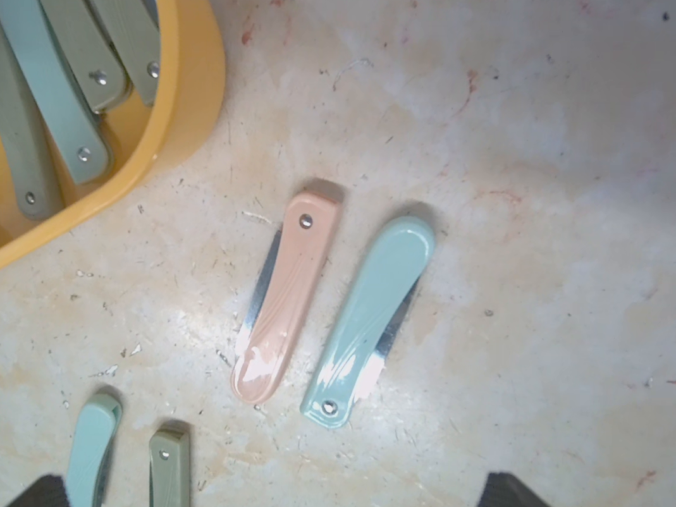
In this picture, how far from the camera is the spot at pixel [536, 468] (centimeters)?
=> 19.7
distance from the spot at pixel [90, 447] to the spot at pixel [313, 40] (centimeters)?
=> 22.9
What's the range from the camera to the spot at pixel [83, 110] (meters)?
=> 0.172
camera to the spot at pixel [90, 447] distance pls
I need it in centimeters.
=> 22.4
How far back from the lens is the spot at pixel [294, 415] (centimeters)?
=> 20.9
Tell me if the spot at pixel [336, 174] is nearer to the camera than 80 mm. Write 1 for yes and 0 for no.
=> 0
